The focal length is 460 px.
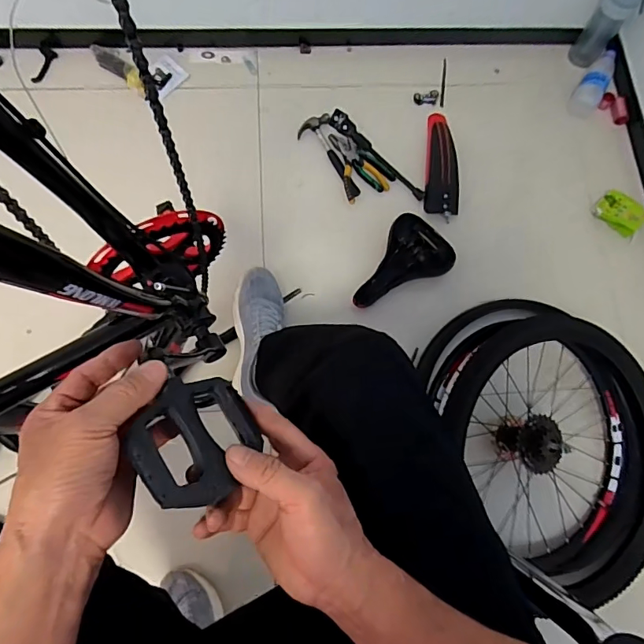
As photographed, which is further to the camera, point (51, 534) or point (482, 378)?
point (482, 378)

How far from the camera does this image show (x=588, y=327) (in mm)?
907

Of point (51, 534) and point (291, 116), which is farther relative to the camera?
point (291, 116)

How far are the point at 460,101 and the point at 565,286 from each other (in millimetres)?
520

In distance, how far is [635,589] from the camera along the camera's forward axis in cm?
89.7

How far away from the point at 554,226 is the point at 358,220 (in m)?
0.464

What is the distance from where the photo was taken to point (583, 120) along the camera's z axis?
1083mm

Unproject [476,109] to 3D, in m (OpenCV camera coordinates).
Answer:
(0.380, -0.524, 1.133)

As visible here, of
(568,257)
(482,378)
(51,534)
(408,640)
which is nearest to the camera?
(51,534)

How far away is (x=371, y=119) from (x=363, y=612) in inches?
41.46

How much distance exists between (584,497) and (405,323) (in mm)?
495

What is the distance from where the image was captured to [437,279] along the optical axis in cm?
102.1

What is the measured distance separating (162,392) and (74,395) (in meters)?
0.062

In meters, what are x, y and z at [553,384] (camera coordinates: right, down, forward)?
(0.450, 0.122, 0.897)

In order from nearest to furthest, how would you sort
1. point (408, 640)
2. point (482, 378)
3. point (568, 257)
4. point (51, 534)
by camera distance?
point (51, 534) < point (408, 640) < point (482, 378) < point (568, 257)

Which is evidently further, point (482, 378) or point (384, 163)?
point (384, 163)

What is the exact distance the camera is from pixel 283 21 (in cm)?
110.2

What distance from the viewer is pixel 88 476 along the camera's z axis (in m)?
0.283

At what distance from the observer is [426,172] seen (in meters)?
1.063

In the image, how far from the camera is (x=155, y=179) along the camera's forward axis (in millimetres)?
1025

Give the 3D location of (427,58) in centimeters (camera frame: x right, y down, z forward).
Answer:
(26.6, -66.2, 115.8)

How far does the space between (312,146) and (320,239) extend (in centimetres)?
23.1

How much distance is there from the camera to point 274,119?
110.1 cm
